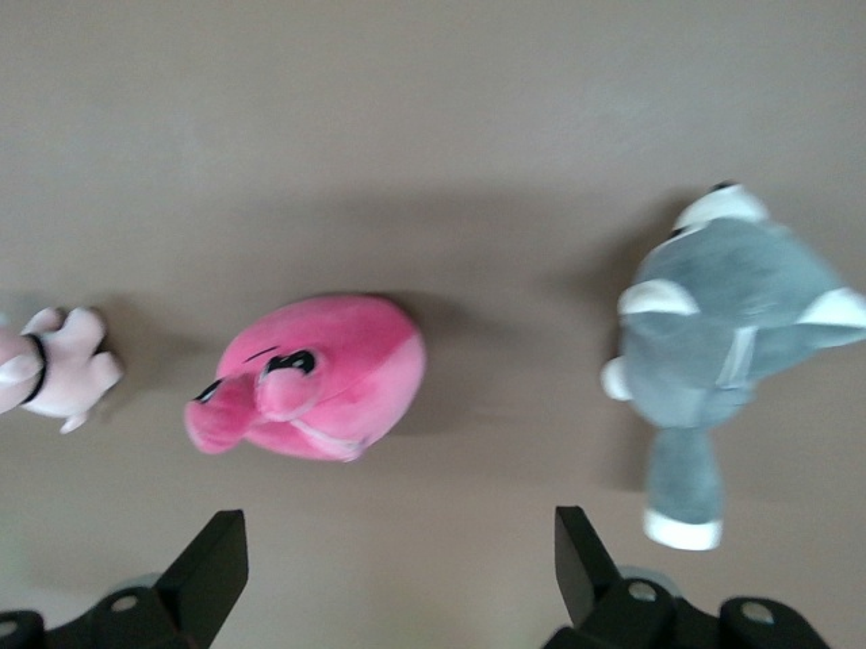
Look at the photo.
<question>From the viewpoint of someone facing the lens, which side is the pink toy on when compared to the husky, left or right?</question>
<answer>right</answer>
<question>Trimming one side off the image so that the husky stays in, which side goes, the left or right?</question>
<answer>left</answer>
